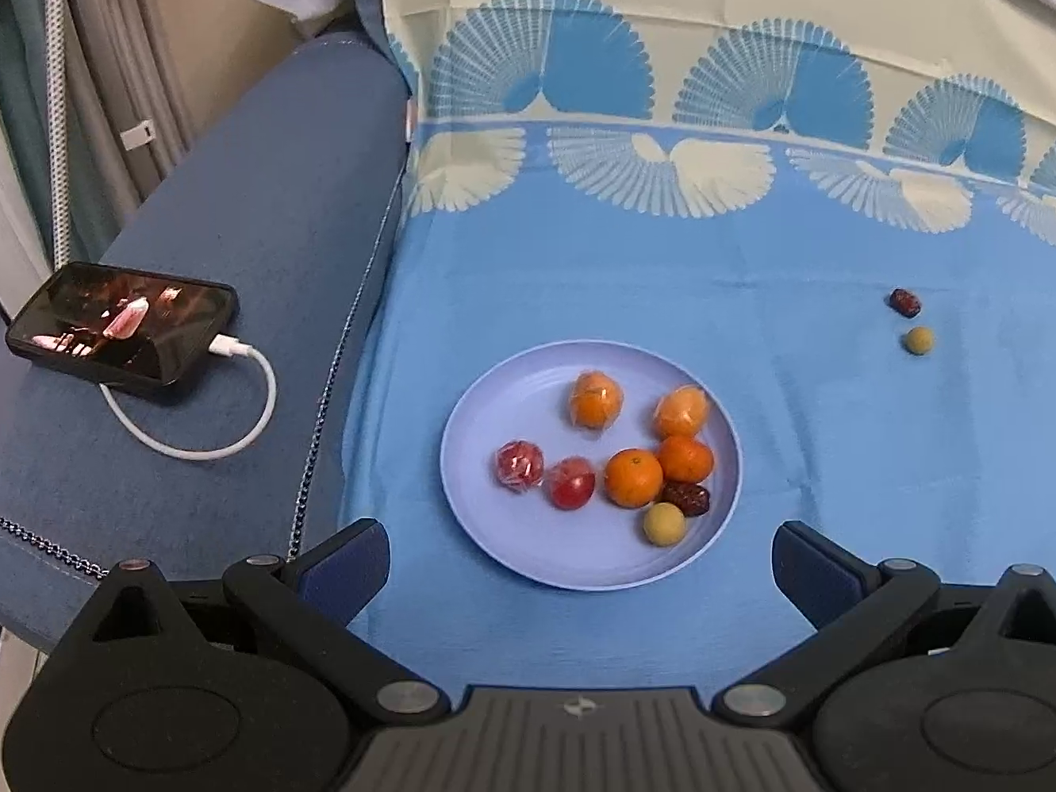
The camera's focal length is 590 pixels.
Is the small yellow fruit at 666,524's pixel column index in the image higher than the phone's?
yes
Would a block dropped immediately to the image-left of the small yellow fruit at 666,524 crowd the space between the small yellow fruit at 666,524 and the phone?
yes
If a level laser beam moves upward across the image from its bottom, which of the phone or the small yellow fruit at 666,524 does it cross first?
the small yellow fruit
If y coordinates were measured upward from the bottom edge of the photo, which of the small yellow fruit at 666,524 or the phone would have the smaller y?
the small yellow fruit
